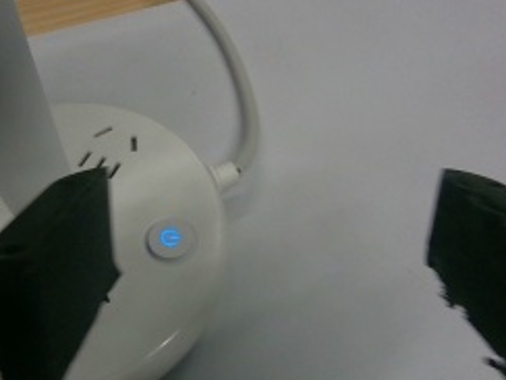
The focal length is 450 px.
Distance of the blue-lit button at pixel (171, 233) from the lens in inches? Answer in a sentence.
The camera sees the blue-lit button at pixel (171, 233) at a depth of 6.2 inches.
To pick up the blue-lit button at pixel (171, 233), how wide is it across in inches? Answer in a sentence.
The breadth of the blue-lit button at pixel (171, 233) is about 0.6 inches.
